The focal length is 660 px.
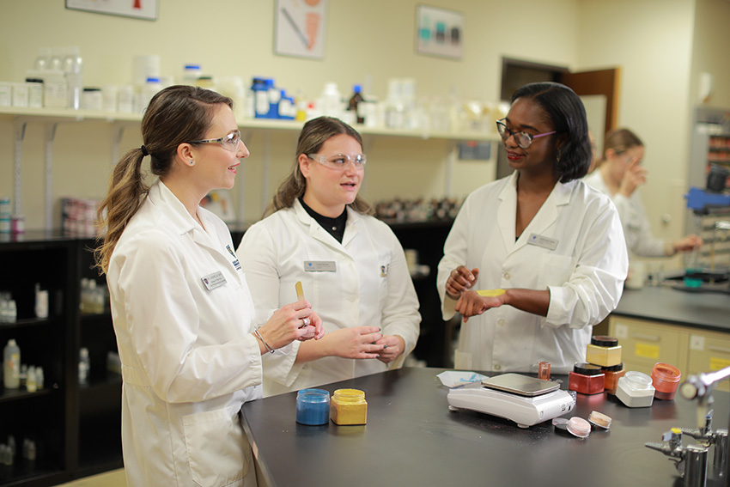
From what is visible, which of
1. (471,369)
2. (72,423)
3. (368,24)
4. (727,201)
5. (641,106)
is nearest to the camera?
(471,369)

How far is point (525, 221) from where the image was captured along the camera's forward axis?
7.72ft

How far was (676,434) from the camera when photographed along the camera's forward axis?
1.43 metres

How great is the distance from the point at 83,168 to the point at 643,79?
5.08 m

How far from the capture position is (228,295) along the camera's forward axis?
5.47 feet

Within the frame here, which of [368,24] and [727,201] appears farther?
[368,24]

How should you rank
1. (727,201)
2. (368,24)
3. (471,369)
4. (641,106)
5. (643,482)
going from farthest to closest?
(641,106) → (368,24) → (727,201) → (471,369) → (643,482)

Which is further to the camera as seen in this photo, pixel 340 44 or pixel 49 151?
pixel 340 44

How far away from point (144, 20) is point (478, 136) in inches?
92.6

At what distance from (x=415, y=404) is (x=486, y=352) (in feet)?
2.13

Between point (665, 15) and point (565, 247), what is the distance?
4.84 metres

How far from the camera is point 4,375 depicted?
311 centimetres

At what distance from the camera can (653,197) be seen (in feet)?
20.4

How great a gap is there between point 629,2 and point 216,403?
6.08m

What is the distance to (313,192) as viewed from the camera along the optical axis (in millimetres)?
2318

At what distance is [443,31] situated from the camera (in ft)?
16.9

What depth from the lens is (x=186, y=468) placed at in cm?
159

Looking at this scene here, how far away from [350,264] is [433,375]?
18.7 inches

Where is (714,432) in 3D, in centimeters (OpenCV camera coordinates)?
(79, 43, 149)

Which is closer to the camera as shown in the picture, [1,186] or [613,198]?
[1,186]

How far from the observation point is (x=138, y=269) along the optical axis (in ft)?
4.85

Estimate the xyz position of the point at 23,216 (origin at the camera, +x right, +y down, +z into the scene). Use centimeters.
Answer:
(-167, -13, 323)

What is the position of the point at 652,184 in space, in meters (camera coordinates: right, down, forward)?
(2.71, -0.56, 6.21)
